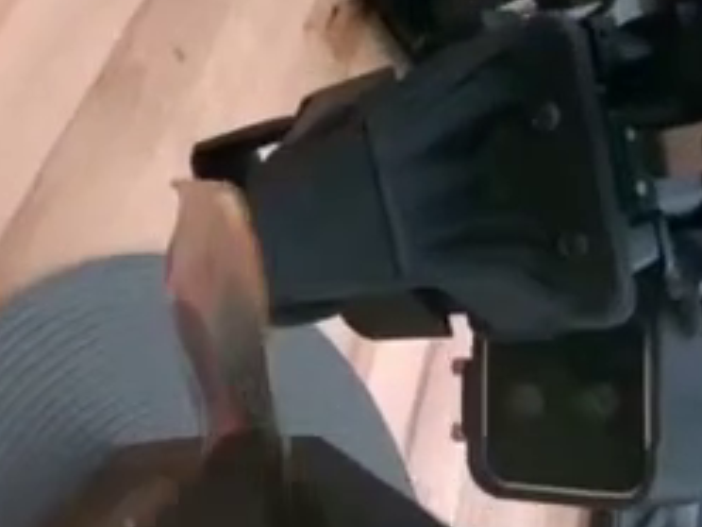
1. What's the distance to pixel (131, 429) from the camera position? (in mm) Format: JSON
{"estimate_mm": 370}
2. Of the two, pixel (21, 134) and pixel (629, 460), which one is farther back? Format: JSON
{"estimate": "pixel (21, 134)"}
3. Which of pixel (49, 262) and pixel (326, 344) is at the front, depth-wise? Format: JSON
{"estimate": "pixel (49, 262)"}
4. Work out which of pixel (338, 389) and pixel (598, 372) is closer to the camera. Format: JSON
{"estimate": "pixel (598, 372)"}
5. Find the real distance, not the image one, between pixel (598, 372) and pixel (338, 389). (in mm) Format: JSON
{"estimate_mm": 286}
